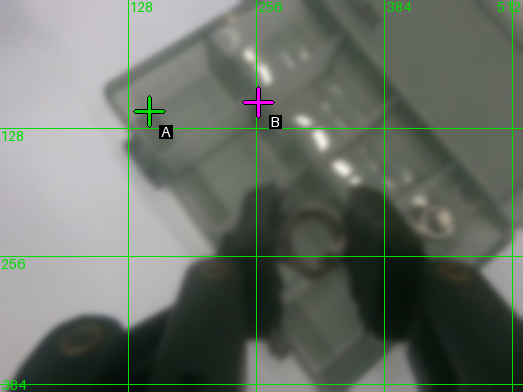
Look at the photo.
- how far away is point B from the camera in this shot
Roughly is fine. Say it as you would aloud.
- two hundred one millimetres
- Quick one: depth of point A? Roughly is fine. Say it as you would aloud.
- two hundred thirty-one millimetres
